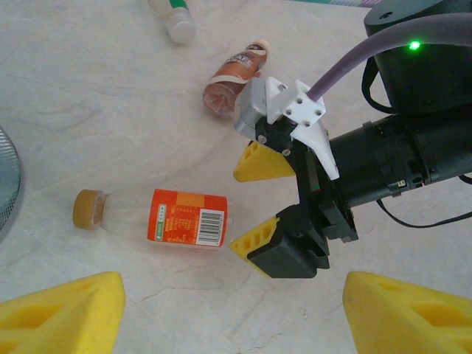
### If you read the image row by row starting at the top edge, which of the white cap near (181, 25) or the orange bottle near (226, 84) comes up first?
the white cap

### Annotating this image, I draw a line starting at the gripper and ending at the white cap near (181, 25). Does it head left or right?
left

